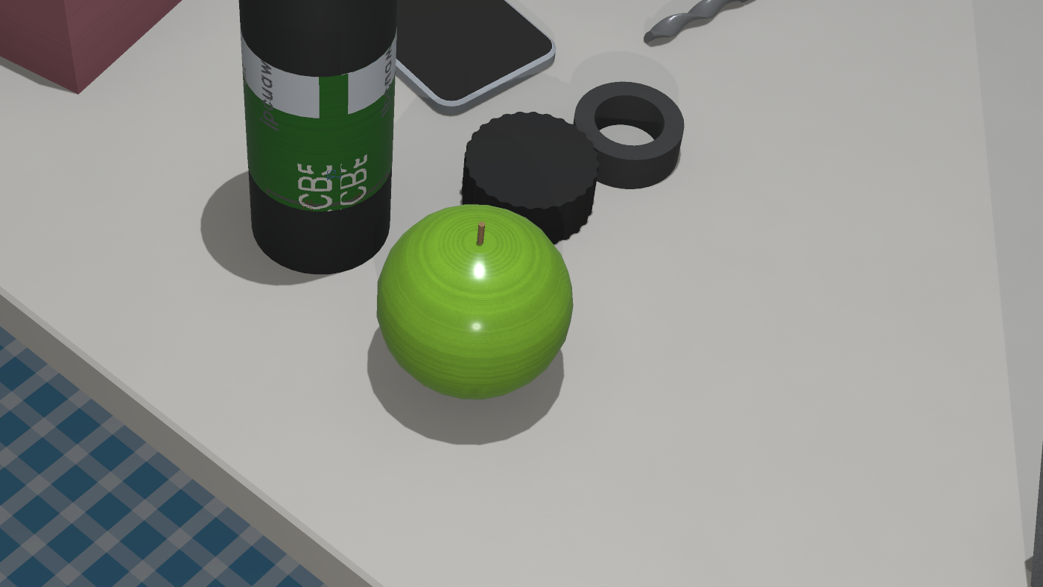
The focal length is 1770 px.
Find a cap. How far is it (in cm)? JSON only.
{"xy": [533, 171], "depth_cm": 76.8}
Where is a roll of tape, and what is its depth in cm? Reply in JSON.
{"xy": [638, 114], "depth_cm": 81.9}
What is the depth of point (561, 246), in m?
0.774
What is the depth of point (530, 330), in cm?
67.4
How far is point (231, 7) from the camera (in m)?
0.856
